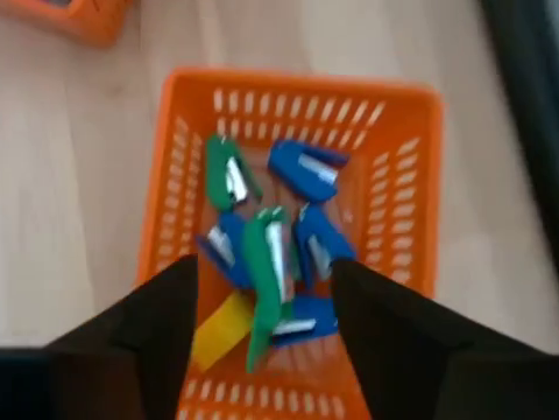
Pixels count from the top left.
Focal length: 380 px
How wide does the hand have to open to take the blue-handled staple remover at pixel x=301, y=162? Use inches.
1.3 inches

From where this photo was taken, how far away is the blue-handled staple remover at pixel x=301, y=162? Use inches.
7.3 inches

